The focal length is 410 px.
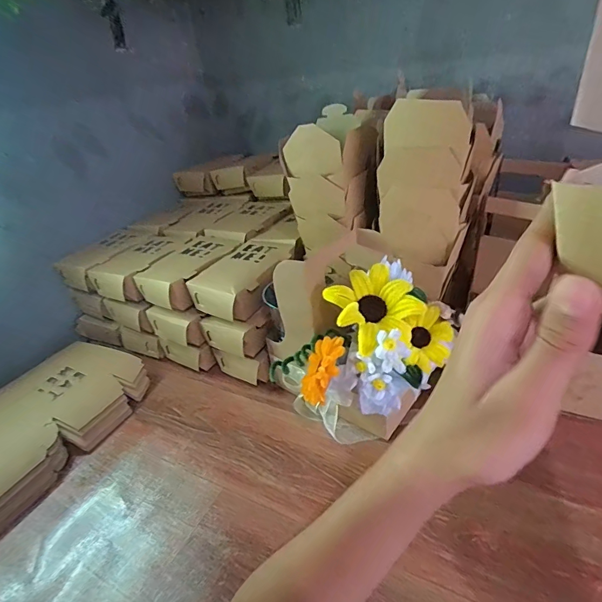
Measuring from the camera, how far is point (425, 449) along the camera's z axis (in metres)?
0.204

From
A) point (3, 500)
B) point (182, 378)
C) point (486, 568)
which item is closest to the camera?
point (486, 568)

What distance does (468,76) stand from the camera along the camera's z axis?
0.707 meters

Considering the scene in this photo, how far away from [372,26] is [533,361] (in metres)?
0.766

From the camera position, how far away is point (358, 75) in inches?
31.63

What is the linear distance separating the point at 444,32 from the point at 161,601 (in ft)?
2.855

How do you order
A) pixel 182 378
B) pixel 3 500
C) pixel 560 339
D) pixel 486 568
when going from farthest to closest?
pixel 182 378 → pixel 3 500 → pixel 486 568 → pixel 560 339

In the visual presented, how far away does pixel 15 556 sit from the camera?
1.439 feet

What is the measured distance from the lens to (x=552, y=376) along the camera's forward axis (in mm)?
168

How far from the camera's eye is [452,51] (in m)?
0.699

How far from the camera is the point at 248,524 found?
44.1cm

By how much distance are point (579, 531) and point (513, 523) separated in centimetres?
5.7

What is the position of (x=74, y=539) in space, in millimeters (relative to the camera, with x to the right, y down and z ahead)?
(-246, 258, 449)

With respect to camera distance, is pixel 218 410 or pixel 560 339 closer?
pixel 560 339

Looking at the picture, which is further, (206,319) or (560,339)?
(206,319)

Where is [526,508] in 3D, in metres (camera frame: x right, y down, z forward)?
(0.223, 0.205, 0.410)

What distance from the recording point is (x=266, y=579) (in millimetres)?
282

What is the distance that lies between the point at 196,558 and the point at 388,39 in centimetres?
84.0

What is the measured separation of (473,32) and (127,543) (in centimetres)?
85.9

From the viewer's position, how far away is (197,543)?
42.9 centimetres

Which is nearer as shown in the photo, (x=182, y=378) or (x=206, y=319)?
(x=206, y=319)

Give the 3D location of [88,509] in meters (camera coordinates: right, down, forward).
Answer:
(-0.244, 0.239, 0.476)

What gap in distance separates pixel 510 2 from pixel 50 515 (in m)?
0.924
